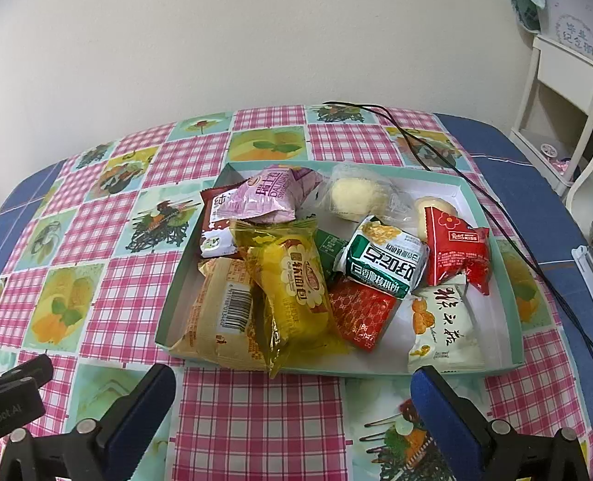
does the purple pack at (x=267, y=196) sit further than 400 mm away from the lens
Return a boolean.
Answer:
false
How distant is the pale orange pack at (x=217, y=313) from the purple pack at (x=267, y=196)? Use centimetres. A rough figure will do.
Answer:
10 cm
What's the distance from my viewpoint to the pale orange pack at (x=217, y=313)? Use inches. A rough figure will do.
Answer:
7 in
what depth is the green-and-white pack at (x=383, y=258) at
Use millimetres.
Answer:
210 mm
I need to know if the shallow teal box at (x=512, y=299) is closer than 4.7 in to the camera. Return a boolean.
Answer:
false
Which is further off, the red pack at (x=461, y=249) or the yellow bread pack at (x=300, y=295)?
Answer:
the red pack
